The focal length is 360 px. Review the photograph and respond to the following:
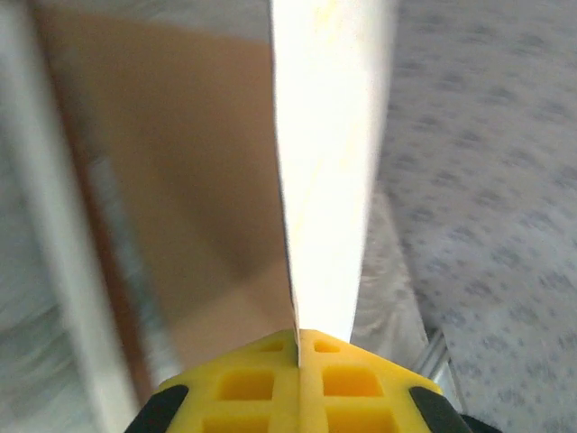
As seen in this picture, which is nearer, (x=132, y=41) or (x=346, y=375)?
(x=346, y=375)

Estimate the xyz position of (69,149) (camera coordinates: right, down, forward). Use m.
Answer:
(-0.183, -0.055, 0.287)

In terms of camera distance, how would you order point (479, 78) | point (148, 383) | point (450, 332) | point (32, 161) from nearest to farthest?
point (32, 161)
point (148, 383)
point (479, 78)
point (450, 332)

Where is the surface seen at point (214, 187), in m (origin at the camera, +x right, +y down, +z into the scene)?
(-0.087, -0.033, 0.391)

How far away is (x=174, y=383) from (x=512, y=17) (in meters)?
0.75

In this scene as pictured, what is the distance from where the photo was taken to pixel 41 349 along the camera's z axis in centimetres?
24.5

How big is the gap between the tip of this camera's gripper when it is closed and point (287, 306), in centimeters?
34.8

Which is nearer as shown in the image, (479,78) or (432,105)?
(479,78)

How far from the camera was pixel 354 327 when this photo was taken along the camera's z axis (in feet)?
1.74

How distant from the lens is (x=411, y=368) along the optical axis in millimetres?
630

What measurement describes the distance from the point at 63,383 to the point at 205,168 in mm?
230

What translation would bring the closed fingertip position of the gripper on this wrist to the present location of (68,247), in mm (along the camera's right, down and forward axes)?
(-175, -11, 178)

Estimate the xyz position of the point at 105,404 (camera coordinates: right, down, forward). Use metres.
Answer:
(-0.142, 0.141, 0.264)

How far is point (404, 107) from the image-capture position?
2.384 feet

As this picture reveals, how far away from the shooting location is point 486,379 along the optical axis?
735mm

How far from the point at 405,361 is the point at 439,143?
41.8 cm

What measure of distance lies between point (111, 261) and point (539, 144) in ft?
2.21

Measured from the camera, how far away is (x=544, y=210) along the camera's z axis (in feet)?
2.02

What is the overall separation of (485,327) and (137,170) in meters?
0.72

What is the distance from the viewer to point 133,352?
28.9cm

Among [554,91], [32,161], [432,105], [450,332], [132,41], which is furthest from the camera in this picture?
[450,332]

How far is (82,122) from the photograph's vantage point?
29.9 cm

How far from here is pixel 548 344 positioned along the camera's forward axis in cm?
65.3

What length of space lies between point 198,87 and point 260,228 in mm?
179

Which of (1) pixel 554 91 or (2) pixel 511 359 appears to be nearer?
(1) pixel 554 91

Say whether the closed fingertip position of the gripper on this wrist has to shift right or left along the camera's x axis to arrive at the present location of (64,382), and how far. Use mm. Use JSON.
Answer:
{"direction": "left", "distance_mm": 165}

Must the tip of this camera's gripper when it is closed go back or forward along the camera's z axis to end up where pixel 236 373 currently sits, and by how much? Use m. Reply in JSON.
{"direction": "back", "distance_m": 0.022}
